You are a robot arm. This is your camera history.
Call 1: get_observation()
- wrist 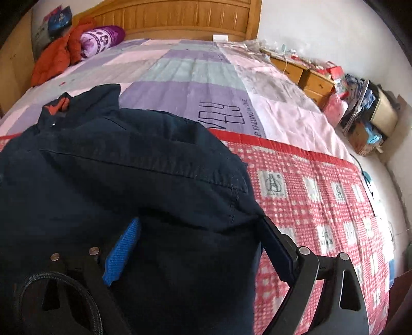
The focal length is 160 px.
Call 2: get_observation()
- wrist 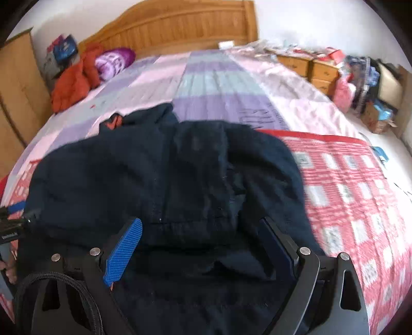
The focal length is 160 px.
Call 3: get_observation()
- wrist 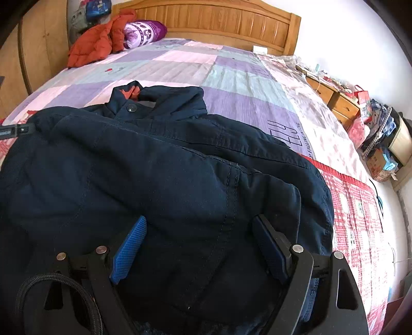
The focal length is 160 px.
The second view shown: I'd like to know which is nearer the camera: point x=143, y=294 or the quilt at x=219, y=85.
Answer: The closer one is point x=143, y=294.
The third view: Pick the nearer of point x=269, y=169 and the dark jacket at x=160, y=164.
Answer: The dark jacket at x=160, y=164 is nearer.
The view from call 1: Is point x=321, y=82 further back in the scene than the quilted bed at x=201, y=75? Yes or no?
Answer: yes
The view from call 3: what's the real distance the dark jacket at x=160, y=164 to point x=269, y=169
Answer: roughly 0.100 meters
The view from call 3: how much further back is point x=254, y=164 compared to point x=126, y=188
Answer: 0.038 meters farther.
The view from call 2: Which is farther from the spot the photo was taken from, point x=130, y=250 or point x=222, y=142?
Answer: The more distant is point x=222, y=142.
